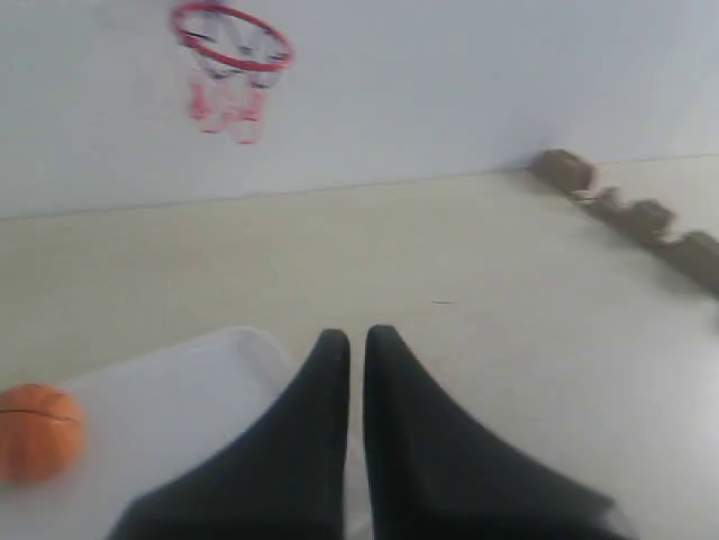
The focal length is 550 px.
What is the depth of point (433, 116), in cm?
77.8
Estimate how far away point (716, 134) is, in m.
1.334
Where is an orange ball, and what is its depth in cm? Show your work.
Location: (36, 432)
Opposite edges: (42, 384), (42, 482)
Apparent size = 482 - 384 = 98 px
Real size: about 6.2 cm
Distance = focal length * real size / apparent size = 550 * 6.2 / 98 = 34.8 cm
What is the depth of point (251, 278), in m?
0.571
